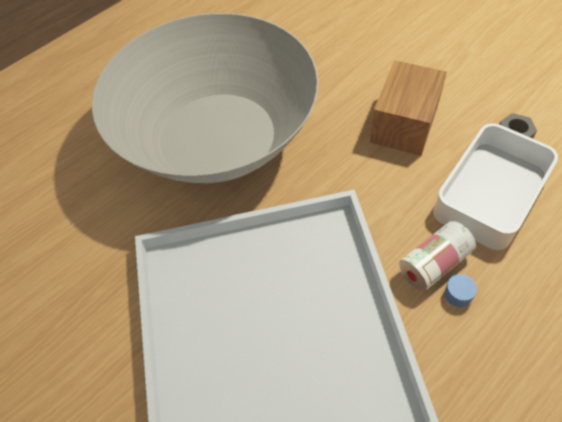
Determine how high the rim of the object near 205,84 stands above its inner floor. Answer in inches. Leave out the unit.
3
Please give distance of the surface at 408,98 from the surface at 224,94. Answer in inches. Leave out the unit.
8
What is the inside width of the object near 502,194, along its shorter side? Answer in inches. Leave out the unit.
3
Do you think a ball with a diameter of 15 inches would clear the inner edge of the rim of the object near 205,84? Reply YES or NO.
NO
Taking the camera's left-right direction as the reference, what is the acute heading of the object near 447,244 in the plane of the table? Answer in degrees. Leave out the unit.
38
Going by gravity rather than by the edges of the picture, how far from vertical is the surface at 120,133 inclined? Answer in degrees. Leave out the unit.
32
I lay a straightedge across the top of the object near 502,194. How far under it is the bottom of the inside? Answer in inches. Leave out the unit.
1
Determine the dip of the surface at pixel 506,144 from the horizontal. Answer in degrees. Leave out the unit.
90
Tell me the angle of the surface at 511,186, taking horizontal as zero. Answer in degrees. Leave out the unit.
0
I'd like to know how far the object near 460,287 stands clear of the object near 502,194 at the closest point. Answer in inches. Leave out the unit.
2
